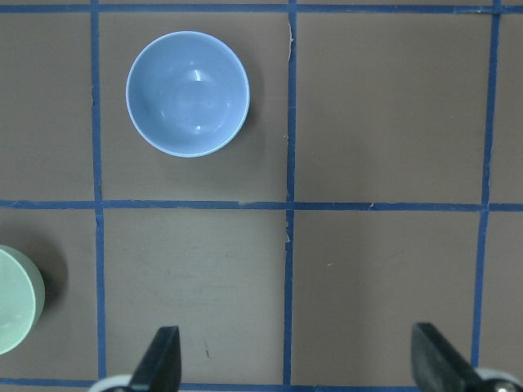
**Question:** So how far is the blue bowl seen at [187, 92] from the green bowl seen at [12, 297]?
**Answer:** That's roughly 0.341 m.

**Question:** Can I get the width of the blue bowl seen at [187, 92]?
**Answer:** Just about 0.134 m.

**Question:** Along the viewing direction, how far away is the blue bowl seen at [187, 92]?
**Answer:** I'd estimate 0.456 m.

